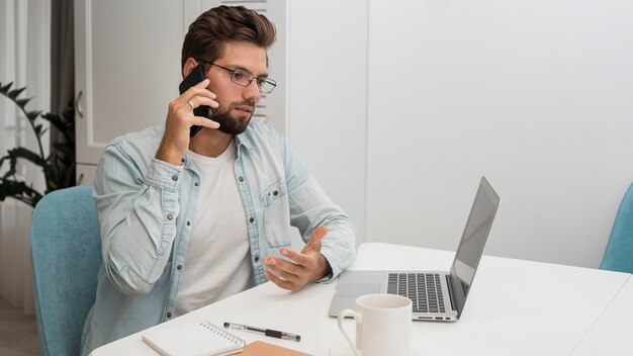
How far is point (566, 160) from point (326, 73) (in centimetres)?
102

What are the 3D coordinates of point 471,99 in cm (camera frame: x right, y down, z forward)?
(60, -30, 274)

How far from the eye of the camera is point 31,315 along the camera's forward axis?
3842mm

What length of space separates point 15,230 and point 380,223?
2.29 metres

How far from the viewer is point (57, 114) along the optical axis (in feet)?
13.4

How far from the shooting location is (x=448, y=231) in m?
2.85

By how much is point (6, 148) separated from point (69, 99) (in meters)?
0.47

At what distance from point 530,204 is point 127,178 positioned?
1620 mm

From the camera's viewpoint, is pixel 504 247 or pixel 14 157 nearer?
pixel 504 247

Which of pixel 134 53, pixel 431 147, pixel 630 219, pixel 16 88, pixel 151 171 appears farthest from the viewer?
pixel 16 88

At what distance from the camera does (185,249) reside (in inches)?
65.6

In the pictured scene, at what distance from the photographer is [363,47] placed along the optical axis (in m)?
2.91

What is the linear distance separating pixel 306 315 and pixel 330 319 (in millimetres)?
51

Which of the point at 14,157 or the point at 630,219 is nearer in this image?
the point at 630,219

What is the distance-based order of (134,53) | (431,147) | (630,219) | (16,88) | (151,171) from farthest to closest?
(16,88), (134,53), (431,147), (630,219), (151,171)

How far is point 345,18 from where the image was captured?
291 centimetres

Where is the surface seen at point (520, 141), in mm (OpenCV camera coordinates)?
(769, -139, 2668)

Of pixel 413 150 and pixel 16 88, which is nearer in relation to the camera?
pixel 413 150

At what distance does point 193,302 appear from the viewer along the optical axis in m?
1.71

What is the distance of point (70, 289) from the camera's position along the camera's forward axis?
1.62 metres

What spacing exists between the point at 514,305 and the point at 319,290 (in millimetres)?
408

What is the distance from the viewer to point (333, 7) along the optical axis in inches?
114

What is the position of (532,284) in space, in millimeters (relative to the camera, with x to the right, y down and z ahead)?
(486, 240, 1594)
